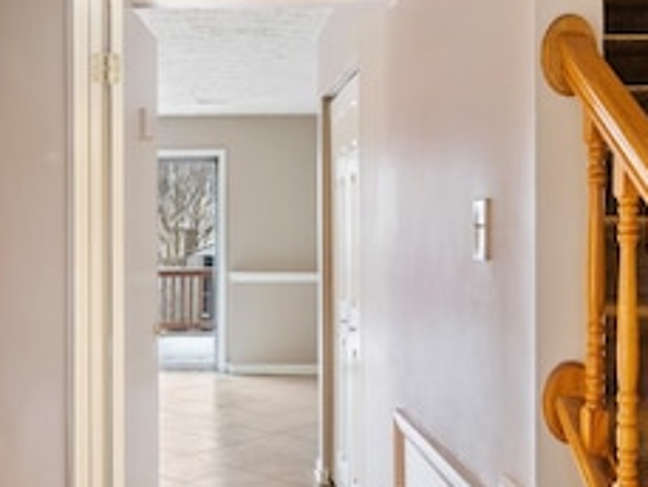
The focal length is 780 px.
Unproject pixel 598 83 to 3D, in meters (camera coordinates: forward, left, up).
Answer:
(1.40, -0.44, 0.27)

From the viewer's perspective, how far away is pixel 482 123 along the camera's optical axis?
1796 mm

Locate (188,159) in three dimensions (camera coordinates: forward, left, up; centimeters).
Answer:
(797, 144, 86)

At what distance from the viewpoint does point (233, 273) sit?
7588 mm

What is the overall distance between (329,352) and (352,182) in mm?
1182

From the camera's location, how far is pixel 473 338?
6.06 feet

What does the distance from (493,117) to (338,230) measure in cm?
233

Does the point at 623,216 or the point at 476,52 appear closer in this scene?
the point at 623,216

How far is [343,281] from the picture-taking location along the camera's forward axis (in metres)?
3.82

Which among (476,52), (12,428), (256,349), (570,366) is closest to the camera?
(12,428)

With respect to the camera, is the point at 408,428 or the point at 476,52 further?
the point at 408,428

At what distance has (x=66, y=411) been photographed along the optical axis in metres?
1.67

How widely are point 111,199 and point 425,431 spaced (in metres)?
1.12

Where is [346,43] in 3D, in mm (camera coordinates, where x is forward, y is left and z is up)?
(3522, -79, 884)

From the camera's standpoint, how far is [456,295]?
1.98 meters

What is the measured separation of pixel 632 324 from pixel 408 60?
134cm

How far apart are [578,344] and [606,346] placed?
16 cm

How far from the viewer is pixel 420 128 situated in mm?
2317

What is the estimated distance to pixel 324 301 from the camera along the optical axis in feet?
14.3

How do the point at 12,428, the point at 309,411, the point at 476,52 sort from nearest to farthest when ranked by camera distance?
the point at 12,428 → the point at 476,52 → the point at 309,411

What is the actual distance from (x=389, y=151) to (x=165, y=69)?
9.16ft

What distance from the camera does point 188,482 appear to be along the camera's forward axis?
4342 millimetres
